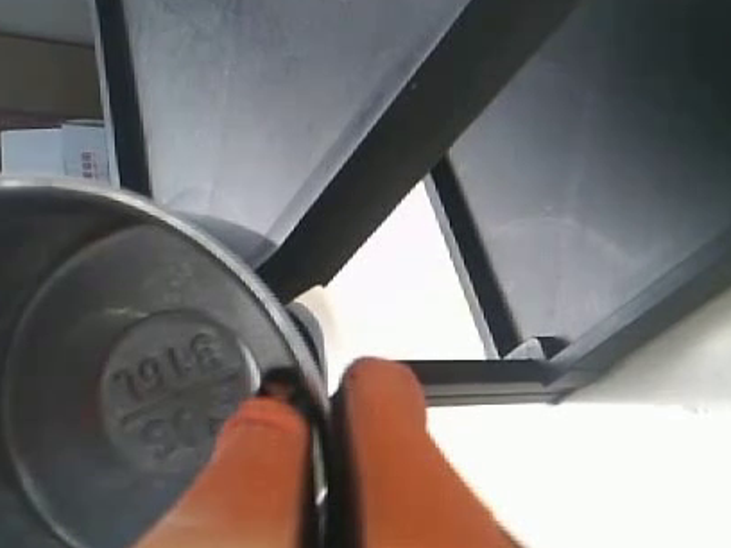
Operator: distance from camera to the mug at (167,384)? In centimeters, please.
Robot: ~15.8 cm.
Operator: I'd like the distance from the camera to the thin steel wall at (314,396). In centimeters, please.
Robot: ~10.5 cm.
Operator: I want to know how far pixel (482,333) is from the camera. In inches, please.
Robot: ~15.3 in.
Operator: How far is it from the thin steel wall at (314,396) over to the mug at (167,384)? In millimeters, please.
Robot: ~61 mm.
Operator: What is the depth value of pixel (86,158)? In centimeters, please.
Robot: ~239.0 cm.
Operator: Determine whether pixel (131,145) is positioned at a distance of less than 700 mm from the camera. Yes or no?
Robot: Yes.
